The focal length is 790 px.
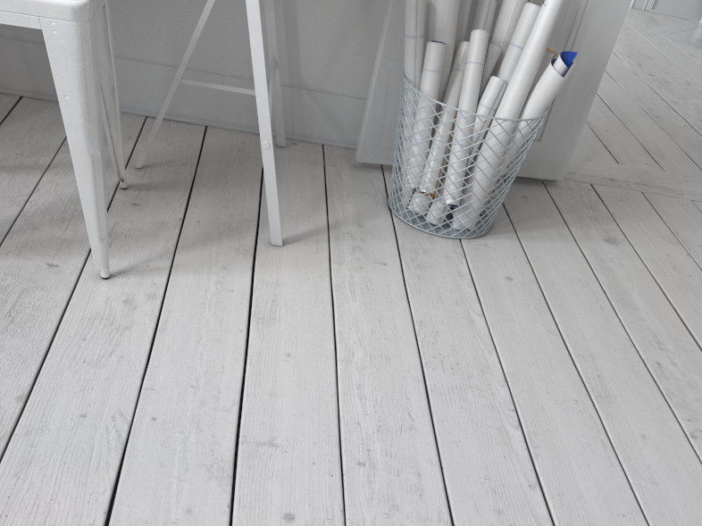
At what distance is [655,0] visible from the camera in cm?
525

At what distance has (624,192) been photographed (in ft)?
8.32

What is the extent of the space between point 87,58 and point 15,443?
673 millimetres

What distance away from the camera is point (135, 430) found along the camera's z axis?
1.27m

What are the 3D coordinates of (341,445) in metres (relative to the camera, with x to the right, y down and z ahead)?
(-0.02, 0.31, 1.34)

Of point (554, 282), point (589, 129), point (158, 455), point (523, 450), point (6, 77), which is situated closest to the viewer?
point (158, 455)

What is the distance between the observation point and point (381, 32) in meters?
2.11

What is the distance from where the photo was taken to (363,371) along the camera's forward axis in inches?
59.5

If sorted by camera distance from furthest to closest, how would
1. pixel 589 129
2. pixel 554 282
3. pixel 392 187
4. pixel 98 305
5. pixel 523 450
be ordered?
pixel 589 129
pixel 392 187
pixel 554 282
pixel 98 305
pixel 523 450

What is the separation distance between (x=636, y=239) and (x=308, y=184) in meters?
0.94

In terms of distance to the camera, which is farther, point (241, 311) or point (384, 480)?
point (241, 311)

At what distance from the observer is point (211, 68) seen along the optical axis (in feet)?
7.43

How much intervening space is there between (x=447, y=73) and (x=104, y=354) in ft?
3.64

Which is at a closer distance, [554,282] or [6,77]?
[554,282]

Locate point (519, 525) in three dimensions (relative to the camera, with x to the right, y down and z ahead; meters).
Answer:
(0.27, 0.42, 1.26)

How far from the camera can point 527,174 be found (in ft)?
7.92

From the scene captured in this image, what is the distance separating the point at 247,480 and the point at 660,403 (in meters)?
0.88

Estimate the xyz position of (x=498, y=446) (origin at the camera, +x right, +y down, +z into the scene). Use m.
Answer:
(0.26, 0.33, 1.41)

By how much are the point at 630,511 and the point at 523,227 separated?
3.26 feet

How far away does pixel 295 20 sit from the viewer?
7.24 feet

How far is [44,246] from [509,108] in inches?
44.2

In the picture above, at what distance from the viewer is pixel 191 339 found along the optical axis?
1494 mm

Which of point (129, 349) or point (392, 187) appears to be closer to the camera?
point (129, 349)
